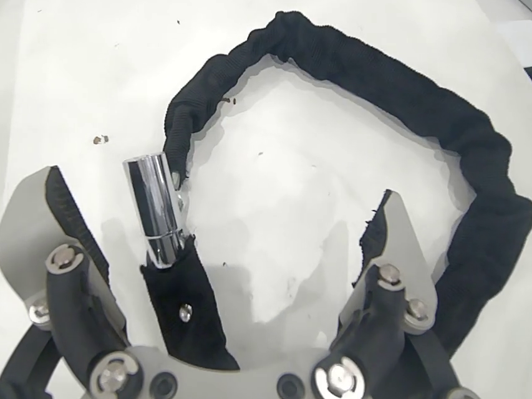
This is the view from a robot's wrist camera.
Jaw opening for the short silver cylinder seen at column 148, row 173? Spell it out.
Two centimetres.
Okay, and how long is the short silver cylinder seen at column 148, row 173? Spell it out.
Five centimetres.
